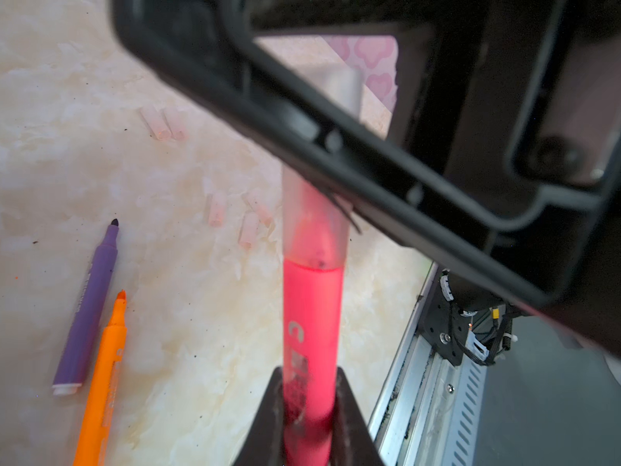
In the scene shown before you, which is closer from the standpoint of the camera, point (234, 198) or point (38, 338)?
point (38, 338)

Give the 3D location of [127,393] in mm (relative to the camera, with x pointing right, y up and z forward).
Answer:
(-134, -109, 188)

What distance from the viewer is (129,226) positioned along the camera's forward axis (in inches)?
9.23

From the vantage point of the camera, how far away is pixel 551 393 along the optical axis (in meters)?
0.406

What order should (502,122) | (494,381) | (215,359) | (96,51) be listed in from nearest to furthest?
1. (502,122)
2. (215,359)
3. (96,51)
4. (494,381)

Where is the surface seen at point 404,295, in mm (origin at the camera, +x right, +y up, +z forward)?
(127, -79, 358)

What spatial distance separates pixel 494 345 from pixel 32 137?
1.861 feet

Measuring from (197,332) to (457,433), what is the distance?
305 mm

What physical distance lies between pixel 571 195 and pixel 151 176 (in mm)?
304

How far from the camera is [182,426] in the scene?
0.195 metres

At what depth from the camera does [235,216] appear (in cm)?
28.9

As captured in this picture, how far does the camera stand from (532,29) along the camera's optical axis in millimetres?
45

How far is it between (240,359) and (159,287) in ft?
0.301

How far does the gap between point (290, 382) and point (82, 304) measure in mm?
201

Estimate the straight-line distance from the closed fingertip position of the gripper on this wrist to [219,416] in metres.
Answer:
0.159

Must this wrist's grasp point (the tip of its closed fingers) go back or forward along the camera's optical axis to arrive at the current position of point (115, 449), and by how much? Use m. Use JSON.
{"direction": "forward", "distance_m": 0.080}

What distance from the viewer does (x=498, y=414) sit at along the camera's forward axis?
1.120 ft

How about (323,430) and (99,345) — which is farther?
(99,345)

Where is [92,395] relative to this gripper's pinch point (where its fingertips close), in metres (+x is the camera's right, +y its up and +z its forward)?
(-0.142, -0.050, 0.076)

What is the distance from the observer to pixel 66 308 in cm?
19.1

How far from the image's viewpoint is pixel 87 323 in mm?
184

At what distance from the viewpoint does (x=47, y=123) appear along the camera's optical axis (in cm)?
23.9

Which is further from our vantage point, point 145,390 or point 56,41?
point 56,41

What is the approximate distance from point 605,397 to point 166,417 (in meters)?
0.699

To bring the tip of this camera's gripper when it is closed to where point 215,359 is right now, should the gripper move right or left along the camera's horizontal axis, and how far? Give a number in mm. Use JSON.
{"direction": "left", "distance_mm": 79}

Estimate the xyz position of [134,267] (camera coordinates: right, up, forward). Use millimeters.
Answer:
(-152, -28, 223)

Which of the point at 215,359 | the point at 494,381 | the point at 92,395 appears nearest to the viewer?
the point at 92,395
